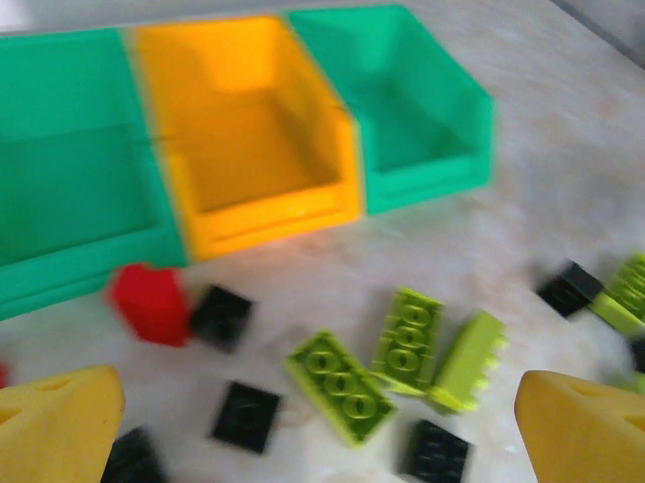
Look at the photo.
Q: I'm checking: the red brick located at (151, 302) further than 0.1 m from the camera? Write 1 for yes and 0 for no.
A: 1
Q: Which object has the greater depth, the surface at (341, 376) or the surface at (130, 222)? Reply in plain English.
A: In terms of distance to the camera, between the surface at (341, 376) and the surface at (130, 222) the larger belongs to the surface at (130, 222).
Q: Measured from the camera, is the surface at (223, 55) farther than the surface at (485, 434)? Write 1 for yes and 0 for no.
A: 1
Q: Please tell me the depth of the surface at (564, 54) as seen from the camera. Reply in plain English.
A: The camera sees the surface at (564, 54) at a depth of 0.513 m.
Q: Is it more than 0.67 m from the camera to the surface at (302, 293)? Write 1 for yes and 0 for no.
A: 0
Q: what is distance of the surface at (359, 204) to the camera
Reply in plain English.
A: From the viewpoint of this photo, the surface at (359, 204) is 0.280 m away.
